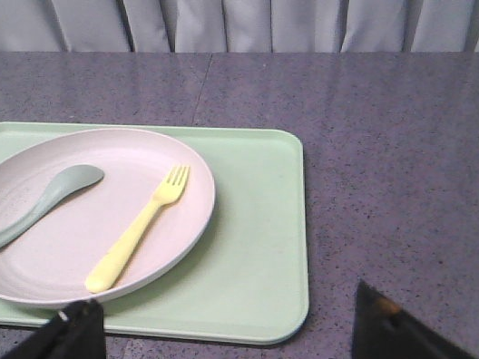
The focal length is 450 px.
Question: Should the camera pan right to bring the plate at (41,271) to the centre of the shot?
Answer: No

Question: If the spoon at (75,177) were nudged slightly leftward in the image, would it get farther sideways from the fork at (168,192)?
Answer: Yes

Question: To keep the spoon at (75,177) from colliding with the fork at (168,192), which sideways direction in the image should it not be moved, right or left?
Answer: Right

